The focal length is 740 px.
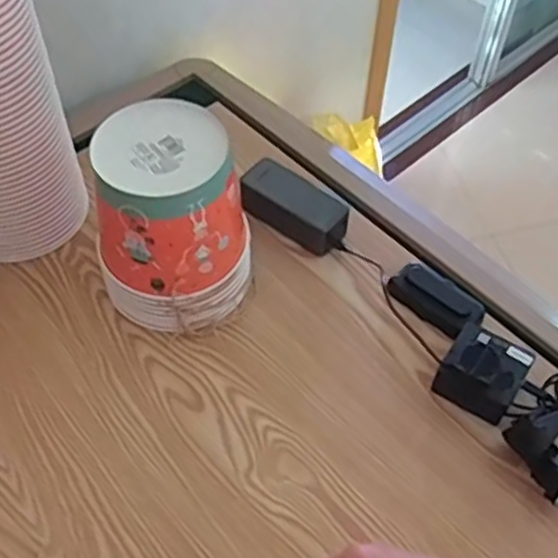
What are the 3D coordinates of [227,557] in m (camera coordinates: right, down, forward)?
(-0.047, 0.254, 0.657)

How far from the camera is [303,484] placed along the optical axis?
701 millimetres

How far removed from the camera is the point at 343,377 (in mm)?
776

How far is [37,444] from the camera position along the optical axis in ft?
2.349

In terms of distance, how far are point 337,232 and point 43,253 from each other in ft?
1.131

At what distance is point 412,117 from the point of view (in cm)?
233.2

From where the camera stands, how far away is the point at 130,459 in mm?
710

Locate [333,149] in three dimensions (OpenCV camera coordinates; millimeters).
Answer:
(71, -169, 983)

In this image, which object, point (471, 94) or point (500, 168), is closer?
point (500, 168)

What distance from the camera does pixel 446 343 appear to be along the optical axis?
80.3 cm

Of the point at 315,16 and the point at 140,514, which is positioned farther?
the point at 315,16

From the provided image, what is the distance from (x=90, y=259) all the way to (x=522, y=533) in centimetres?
54.8

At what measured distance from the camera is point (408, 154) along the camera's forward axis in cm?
240.5

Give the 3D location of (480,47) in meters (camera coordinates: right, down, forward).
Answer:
(0.595, -0.680, 2.235)

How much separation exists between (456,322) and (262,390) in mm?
222

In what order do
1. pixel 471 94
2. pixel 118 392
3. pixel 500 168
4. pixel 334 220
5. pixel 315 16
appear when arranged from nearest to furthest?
pixel 118 392, pixel 334 220, pixel 315 16, pixel 500 168, pixel 471 94

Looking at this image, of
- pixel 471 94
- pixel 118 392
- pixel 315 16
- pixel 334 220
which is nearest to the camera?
pixel 118 392

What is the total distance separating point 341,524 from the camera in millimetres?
679

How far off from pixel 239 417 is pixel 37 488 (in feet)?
0.680

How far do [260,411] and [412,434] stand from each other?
0.508 feet

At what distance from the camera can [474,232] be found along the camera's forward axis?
6.972ft

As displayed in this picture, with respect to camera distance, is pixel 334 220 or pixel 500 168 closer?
pixel 334 220

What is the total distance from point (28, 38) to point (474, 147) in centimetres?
161.0
